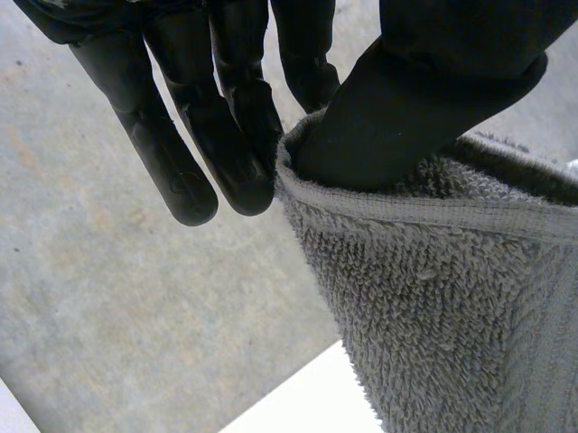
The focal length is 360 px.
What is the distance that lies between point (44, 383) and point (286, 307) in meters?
0.433

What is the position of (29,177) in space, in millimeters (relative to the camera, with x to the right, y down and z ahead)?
(-448, -73, 604)

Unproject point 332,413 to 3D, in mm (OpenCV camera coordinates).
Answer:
(63, 284, 515)

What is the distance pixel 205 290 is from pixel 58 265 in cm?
25.4

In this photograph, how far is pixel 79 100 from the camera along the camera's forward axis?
625 mm

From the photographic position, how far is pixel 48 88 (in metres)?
0.616

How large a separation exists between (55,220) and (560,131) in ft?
3.606

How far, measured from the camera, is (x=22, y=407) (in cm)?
58.5

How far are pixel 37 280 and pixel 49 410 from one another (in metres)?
0.222

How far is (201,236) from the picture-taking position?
659mm

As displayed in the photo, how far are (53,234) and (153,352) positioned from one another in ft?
0.884

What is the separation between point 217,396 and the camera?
0.650 m

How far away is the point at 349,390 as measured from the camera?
0.544m

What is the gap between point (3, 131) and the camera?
1.964ft

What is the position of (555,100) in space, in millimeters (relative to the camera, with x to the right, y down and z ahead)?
(637, -286, 842)

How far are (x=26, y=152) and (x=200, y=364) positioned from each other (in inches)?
18.97

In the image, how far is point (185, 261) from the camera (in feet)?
2.135

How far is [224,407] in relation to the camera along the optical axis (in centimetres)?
65.1
